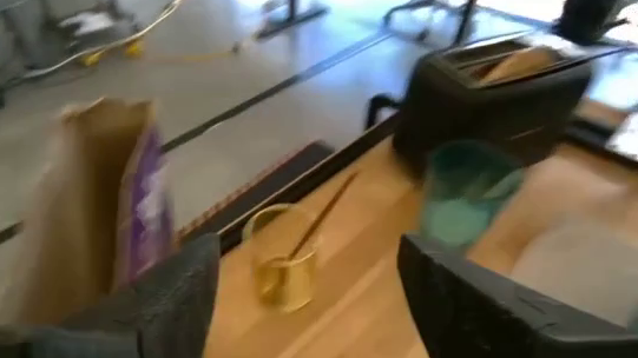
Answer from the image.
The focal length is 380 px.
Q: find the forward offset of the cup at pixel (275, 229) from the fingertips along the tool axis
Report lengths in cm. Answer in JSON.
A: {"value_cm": 39}
